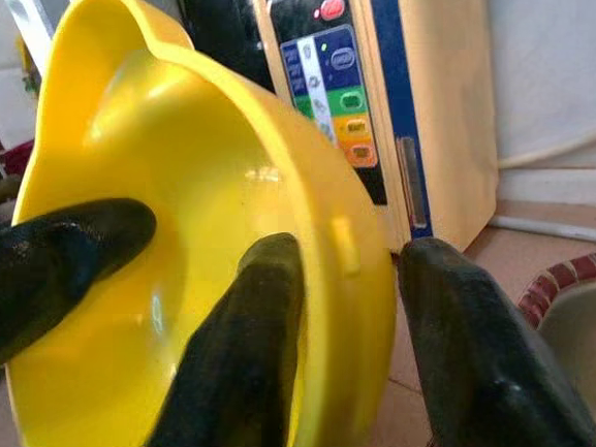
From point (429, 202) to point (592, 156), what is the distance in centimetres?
18.0

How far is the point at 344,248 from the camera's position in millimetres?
69

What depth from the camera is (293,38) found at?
0.997 ft

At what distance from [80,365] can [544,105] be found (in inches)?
15.73

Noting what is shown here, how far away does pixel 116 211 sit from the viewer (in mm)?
130

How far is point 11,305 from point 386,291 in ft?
0.291

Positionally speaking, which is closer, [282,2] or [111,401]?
[111,401]

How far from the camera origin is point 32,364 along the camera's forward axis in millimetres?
140

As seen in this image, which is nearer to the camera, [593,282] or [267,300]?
[267,300]

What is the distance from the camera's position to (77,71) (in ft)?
0.396

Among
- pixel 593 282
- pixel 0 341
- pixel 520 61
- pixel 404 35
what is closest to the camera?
pixel 0 341

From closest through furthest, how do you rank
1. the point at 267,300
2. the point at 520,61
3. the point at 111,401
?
1. the point at 267,300
2. the point at 111,401
3. the point at 520,61

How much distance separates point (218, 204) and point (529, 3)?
1.136 ft

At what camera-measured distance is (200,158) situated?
0.453 feet

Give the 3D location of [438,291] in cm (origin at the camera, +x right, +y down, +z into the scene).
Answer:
(2.7, 1.3, 7.8)

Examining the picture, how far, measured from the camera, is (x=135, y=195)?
0.140m

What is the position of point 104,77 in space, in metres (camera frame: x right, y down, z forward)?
(-0.059, -0.045, 0.128)

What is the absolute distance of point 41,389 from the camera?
0.141m

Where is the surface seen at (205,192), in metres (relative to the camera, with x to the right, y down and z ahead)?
(-0.032, -0.011, 0.144)

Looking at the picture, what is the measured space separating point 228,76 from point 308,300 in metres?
0.042

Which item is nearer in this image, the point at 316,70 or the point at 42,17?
the point at 316,70

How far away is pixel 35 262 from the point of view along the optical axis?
0.107m

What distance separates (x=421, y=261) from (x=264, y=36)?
28.3cm
